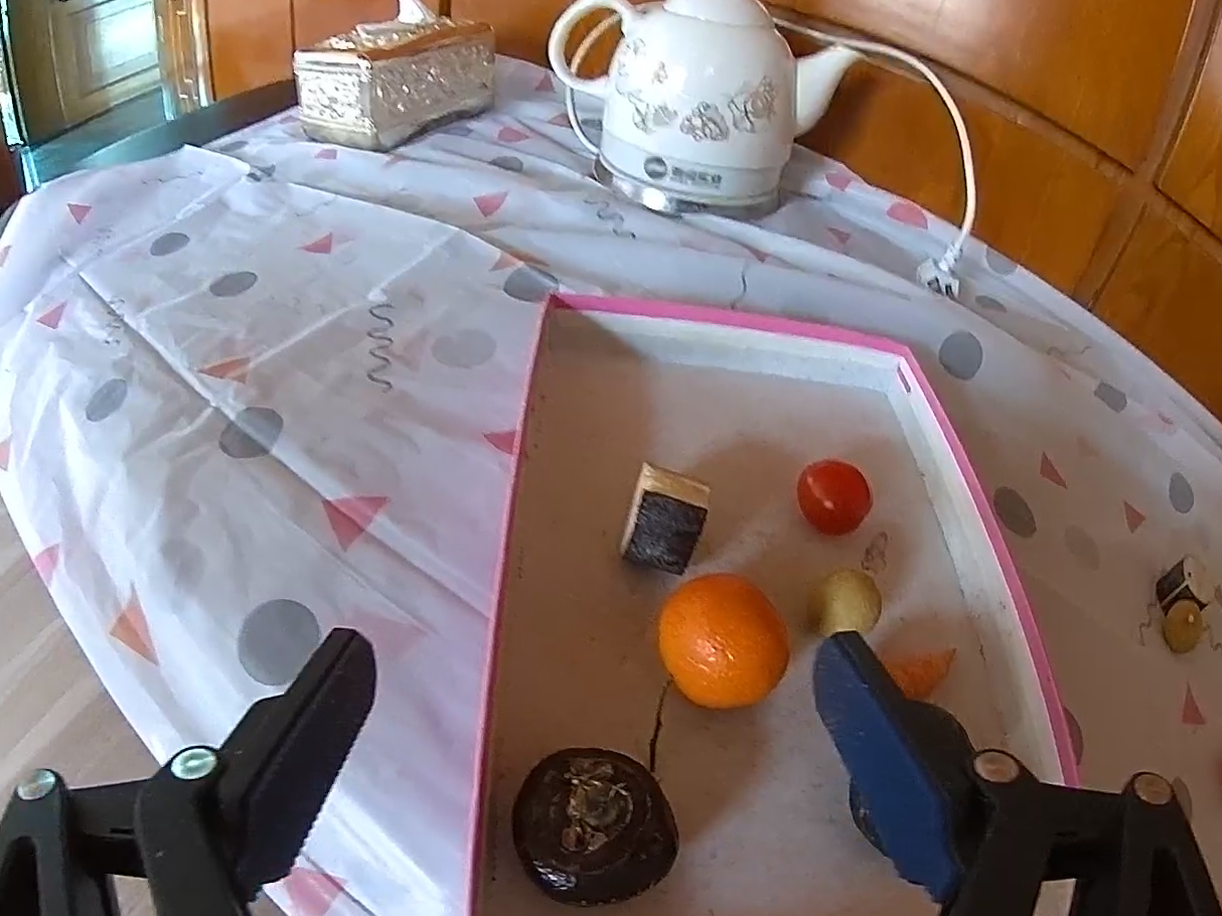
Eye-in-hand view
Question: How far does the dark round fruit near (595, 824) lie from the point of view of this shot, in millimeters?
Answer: 136mm

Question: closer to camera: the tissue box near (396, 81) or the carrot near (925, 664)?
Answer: the carrot

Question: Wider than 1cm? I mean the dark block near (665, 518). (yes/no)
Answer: yes

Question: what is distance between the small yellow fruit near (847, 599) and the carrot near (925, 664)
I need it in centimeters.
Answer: 4.0cm

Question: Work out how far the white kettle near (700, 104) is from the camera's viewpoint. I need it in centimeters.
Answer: 36.9cm

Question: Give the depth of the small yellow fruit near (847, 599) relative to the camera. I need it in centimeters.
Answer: 19.1cm

